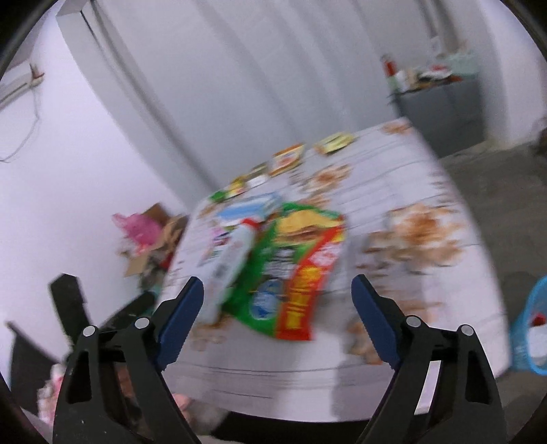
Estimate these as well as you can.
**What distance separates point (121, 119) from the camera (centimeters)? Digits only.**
91.5

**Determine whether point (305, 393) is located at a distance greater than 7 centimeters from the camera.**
Yes.

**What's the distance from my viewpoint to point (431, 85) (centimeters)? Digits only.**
66.5

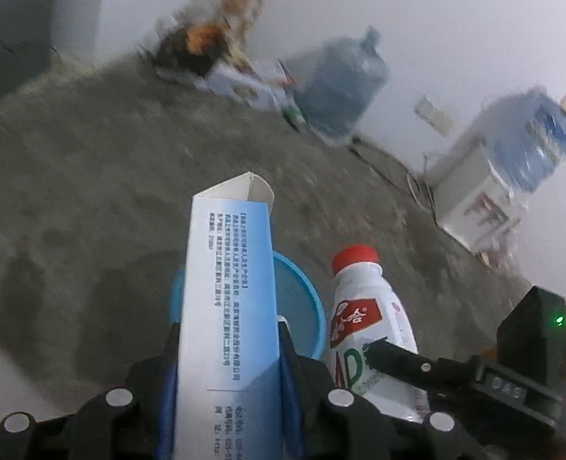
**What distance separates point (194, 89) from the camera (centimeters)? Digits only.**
118.1

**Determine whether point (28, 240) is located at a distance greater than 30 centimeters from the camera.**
Yes.

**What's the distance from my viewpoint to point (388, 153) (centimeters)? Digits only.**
153.4

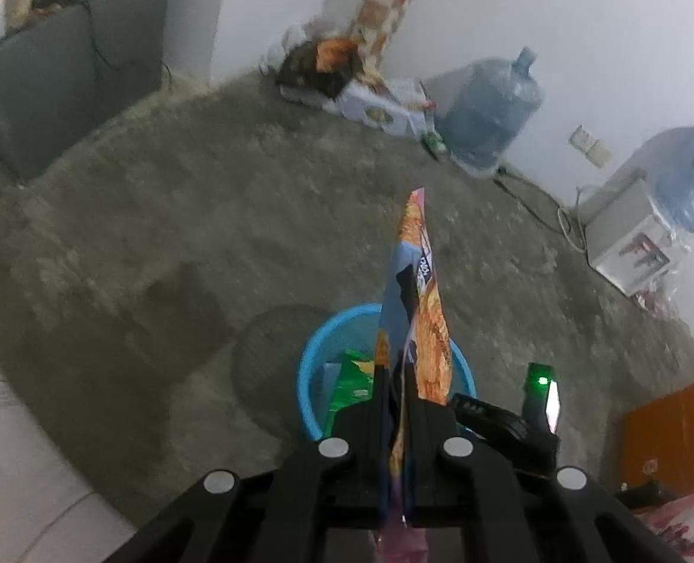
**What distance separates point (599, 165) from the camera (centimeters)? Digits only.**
111.7

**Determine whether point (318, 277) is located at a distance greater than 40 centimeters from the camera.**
Yes.

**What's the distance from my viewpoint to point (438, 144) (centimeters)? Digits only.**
114.4

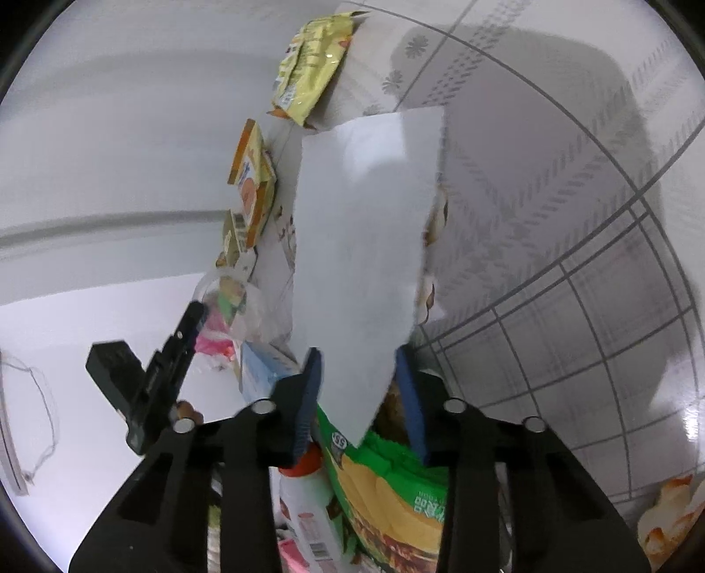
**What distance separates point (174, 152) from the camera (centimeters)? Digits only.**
69.3

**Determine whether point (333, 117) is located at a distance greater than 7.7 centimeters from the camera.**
Yes.

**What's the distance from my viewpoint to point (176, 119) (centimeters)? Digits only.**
58.7

